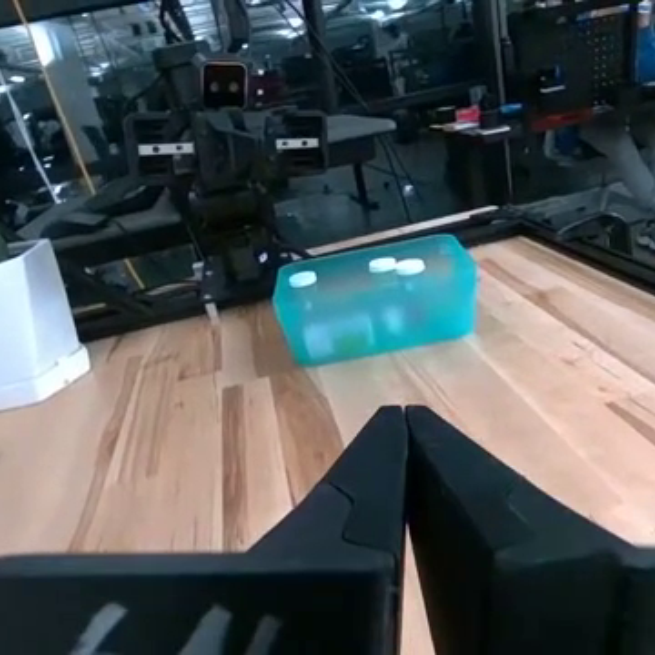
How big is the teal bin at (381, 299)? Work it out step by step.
Real span ≈ 17.4 cm
Edge pixels: (278, 319), (474, 281)
Apparent span = √((474 − 278)² + (319 − 281)²) = 200 px
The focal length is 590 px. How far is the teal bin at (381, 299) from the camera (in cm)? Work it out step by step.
Distance from the camera = focal length × real span / apparent span = 590 × 17.4 / 200 = 51.3 cm
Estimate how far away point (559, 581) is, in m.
0.043
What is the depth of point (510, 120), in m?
2.437
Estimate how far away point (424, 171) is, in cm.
363.3
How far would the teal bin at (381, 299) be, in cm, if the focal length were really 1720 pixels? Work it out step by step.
Distance from the camera = focal length × real span / apparent span = 1720 × 17.4 / 200 = 149.6 cm
